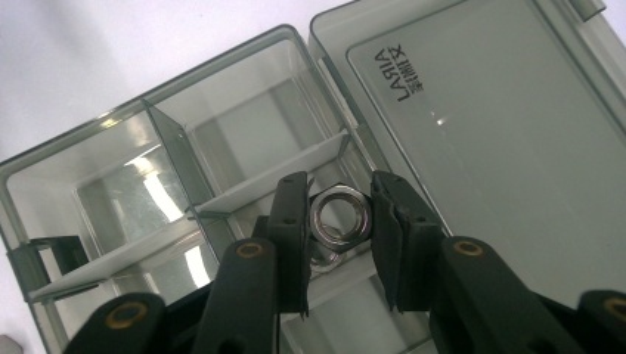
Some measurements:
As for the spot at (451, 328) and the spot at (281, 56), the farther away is the spot at (281, 56).
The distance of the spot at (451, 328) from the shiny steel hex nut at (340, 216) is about 0.089 m.
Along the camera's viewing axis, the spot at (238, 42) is 0.169 m out.
